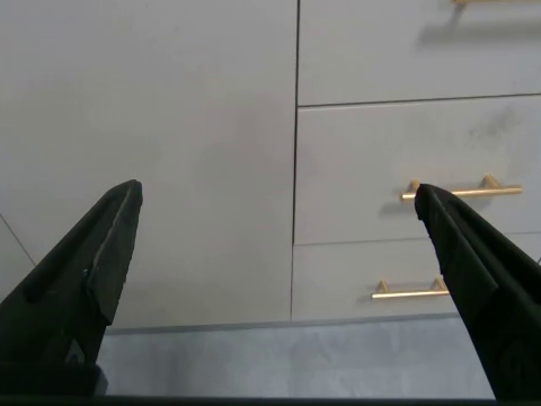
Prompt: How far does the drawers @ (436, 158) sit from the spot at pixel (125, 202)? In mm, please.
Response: 419

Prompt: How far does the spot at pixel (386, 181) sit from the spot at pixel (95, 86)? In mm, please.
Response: 350

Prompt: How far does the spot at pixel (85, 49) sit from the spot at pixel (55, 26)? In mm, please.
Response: 29

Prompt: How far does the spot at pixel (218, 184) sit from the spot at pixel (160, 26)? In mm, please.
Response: 199

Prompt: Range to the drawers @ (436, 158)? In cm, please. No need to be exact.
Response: 45

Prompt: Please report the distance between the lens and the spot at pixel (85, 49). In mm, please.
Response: 342

